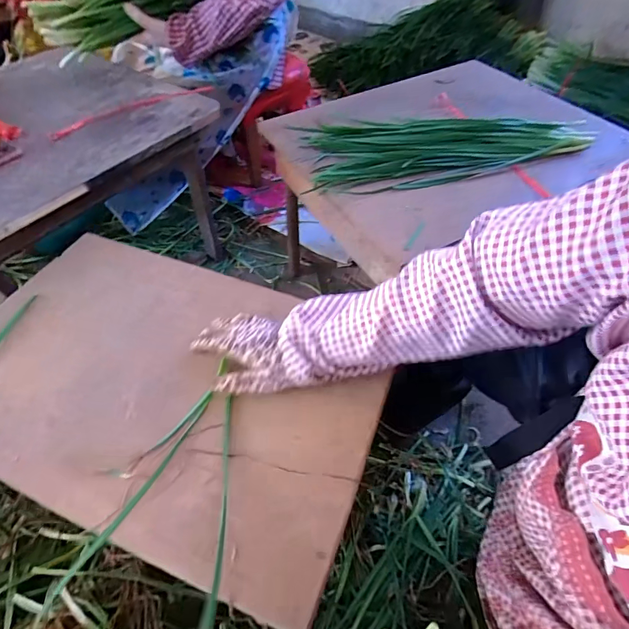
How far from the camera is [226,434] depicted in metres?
0.43

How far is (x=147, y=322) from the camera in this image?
546 mm

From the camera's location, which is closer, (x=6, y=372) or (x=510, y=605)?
(x=510, y=605)

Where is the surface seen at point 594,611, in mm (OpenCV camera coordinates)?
(216, 230, 300)

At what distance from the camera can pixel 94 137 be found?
0.70m

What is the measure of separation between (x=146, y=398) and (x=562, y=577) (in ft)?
1.47

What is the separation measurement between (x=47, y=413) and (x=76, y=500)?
112 mm

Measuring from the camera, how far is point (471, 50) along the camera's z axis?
146.5 cm

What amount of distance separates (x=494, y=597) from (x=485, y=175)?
1.962 ft

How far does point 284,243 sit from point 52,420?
2.597 feet

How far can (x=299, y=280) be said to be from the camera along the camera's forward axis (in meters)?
1.07

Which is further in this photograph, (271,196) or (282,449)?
(271,196)

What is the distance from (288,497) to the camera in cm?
39.1

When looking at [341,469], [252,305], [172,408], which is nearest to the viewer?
[341,469]

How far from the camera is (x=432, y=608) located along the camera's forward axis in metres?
0.57

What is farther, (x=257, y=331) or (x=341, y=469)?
(x=257, y=331)

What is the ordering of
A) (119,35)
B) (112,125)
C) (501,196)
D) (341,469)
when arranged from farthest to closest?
(119,35) → (112,125) → (501,196) → (341,469)

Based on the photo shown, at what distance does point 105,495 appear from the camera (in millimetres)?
396

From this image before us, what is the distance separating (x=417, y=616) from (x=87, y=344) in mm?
606

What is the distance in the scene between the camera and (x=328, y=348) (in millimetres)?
424

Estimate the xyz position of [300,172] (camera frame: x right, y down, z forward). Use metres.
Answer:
(-0.024, -0.255, 0.694)

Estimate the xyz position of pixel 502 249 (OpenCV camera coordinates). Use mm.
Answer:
(155, -53, 319)

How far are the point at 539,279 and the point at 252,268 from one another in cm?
86.8
